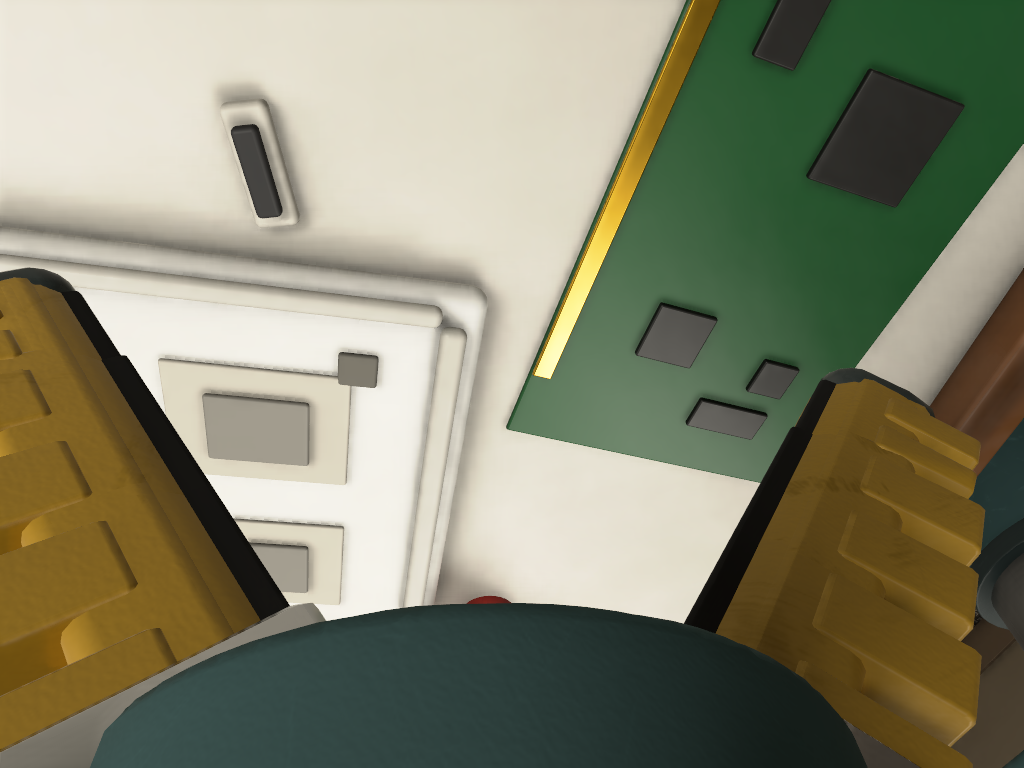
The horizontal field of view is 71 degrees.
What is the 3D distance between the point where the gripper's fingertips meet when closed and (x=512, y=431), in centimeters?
26.2

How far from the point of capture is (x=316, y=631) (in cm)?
4.6

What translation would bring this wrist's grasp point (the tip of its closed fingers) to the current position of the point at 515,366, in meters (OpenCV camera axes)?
(0.009, -0.011, 0.235)

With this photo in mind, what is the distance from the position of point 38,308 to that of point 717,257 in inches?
10.99

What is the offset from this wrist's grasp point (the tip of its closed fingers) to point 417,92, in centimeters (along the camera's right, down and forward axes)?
(-2.9, -11.4, 15.4)

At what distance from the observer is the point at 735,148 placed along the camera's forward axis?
0.949 ft

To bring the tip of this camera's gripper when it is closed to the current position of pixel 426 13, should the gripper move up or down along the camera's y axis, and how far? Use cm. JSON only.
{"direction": "up", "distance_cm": 13.6}

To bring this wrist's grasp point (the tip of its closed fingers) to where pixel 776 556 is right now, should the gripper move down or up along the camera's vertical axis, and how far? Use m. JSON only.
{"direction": "down", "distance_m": 0.017}

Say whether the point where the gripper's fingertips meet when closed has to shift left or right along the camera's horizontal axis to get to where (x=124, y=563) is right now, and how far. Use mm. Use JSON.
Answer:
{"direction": "left", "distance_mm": 27}

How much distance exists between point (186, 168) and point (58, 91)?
0.049 m

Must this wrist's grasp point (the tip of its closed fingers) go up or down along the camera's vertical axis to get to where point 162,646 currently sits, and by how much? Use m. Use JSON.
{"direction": "down", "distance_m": 0.018}

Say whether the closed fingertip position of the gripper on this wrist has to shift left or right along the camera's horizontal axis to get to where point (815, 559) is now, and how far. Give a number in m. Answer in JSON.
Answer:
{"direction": "right", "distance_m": 0.041}

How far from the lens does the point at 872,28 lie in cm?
26.5

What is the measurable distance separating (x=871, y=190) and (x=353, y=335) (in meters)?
0.231

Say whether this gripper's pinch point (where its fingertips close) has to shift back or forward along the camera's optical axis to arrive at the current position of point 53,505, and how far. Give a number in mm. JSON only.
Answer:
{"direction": "back", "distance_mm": 52}

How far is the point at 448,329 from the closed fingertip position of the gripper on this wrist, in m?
0.198

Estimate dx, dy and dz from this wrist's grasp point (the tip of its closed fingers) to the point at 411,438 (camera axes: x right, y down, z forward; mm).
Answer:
(-43, 25, 238)

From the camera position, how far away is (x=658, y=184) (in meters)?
0.297

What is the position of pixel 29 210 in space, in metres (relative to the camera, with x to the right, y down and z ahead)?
(-0.197, -0.071, 0.290)

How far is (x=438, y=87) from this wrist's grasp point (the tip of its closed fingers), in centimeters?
19.3
